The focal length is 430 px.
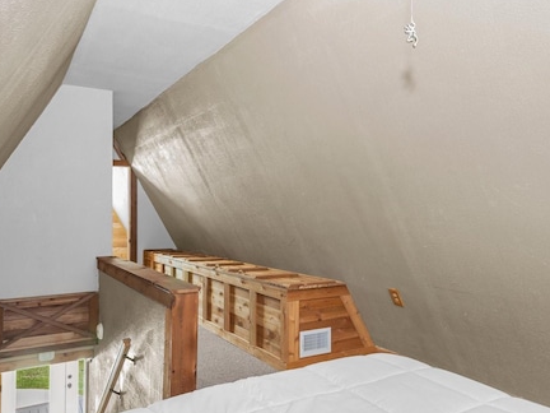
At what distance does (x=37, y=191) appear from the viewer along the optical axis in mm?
4049

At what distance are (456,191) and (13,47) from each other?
2.19 m

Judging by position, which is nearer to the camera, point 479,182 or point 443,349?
point 479,182

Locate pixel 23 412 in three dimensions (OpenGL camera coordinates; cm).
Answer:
(-376, -307, -630)

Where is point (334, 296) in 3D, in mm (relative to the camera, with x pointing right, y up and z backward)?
(546, -835, -3979)

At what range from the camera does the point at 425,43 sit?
205cm

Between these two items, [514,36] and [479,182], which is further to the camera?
[479,182]

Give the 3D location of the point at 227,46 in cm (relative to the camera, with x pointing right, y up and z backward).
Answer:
(-35, 118, -314)

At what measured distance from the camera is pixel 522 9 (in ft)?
5.53

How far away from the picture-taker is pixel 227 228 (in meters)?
5.14

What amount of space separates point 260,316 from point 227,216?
4.21 feet

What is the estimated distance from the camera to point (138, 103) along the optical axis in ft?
15.6

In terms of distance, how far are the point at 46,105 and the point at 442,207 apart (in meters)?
3.53

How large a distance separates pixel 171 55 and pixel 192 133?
1108 millimetres

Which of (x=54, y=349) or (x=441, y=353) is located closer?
(x=441, y=353)

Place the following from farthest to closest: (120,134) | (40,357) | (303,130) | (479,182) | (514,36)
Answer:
(120,134) > (40,357) > (303,130) > (479,182) > (514,36)

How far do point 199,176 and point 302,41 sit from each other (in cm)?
255

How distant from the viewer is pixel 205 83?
3652 mm

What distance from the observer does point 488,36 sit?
1.83m

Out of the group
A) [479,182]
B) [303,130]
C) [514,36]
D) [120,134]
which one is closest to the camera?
[514,36]

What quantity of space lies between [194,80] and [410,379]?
294 centimetres

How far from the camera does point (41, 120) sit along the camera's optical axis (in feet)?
13.2

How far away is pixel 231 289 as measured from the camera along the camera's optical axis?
15.3 ft
